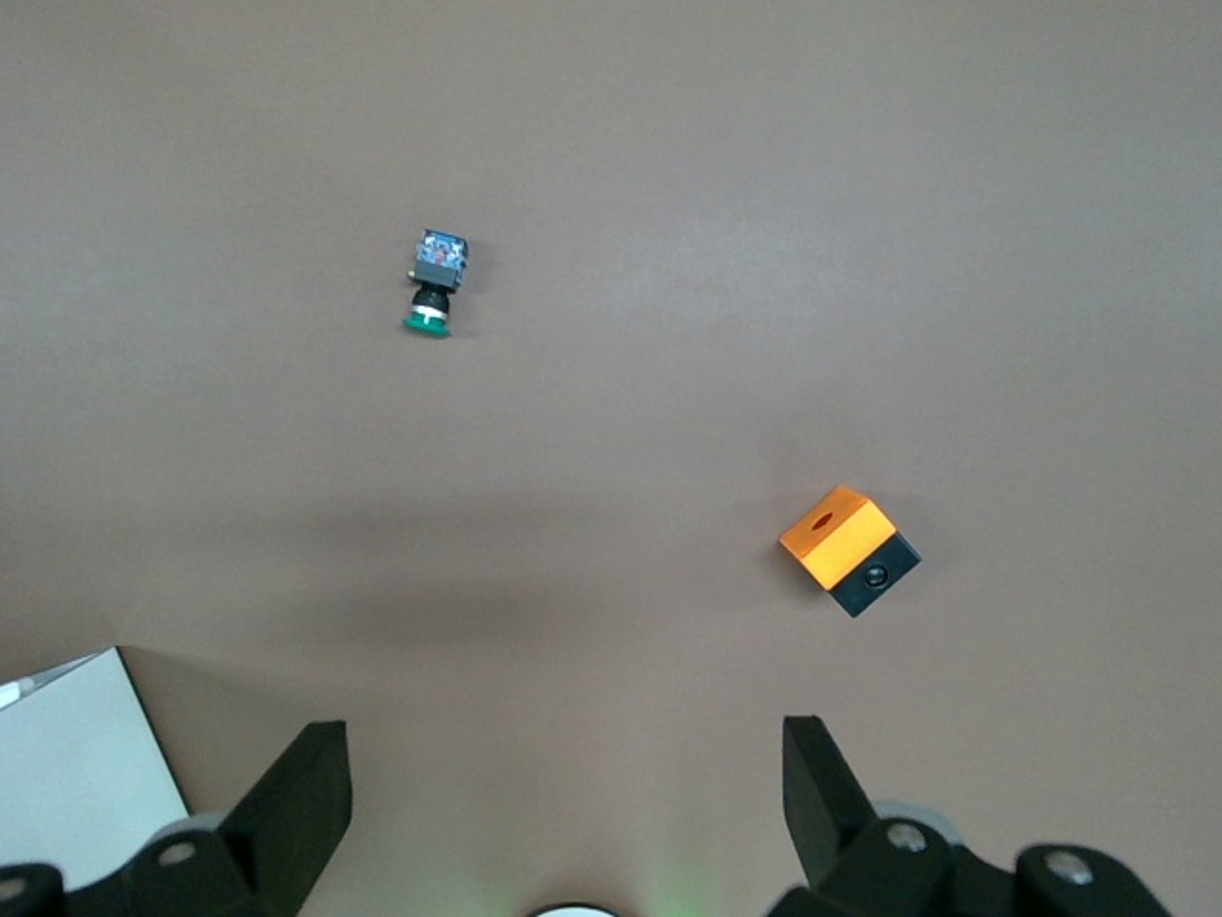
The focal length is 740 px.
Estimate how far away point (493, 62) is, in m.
0.59
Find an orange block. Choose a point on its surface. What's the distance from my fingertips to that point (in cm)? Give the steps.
Where the fingertips would meet: pixel (566, 730), depth ≈ 16.4 cm
Orange block: pixel (846, 526), depth ≈ 56.7 cm
Forward = object depth - fingertip depth = 56.7 - 16.4 = 40.3 cm
Right of the fingertips ≈ 18.8 cm
Down from the fingertips ≈ -1.0 cm
Distance = √(forward² + right² + down²) = √(40.3² + 18.8² + (-1.0)²) = 44.5 cm
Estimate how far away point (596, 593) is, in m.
0.65
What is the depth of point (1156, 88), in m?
0.60
